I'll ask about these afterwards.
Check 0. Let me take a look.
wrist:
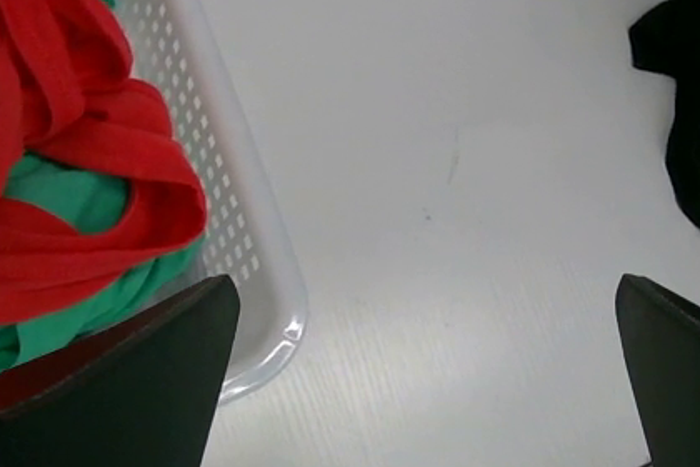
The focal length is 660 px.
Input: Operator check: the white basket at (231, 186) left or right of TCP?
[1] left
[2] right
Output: [1] left
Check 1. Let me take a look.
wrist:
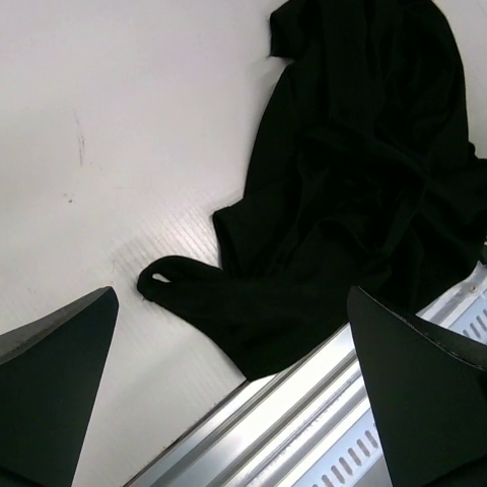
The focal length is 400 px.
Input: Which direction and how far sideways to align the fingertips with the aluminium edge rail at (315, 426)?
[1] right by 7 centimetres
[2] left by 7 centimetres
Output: [1] right by 7 centimetres
